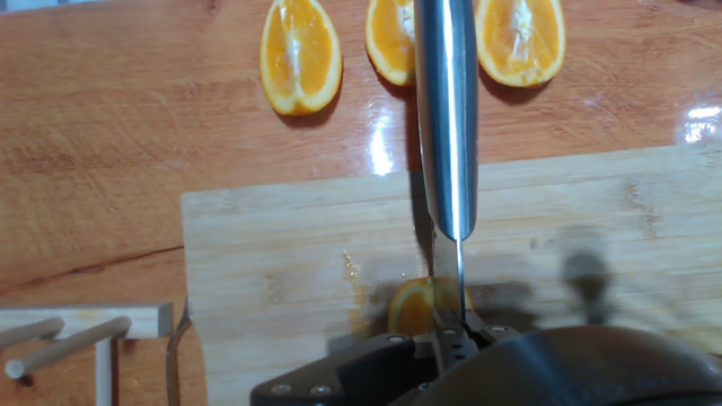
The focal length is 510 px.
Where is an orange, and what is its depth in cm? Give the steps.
Location: (301, 63)
Endpoints: (261, 57), (341, 57)
Span in pixels = 341 - 261 = 80 px
Real span ≈ 5.0 cm
Depth = focal length · real span / span in pixels = 510 · 5.0 / 80 = 31.9 cm
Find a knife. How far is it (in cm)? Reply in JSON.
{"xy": [447, 68], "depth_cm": 20.0}
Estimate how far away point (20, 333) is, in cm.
28.5
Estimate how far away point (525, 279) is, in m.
0.31
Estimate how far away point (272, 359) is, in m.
0.31
